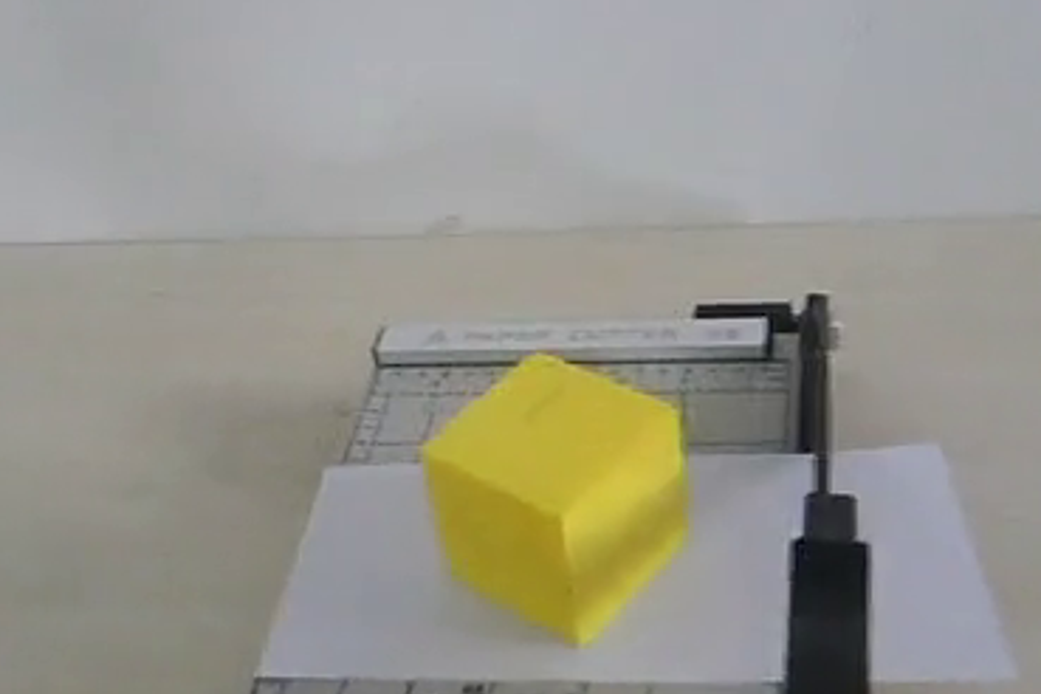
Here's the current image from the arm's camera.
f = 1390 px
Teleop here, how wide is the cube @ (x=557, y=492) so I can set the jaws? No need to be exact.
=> 9 cm
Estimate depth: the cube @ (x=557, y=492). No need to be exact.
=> 42 cm
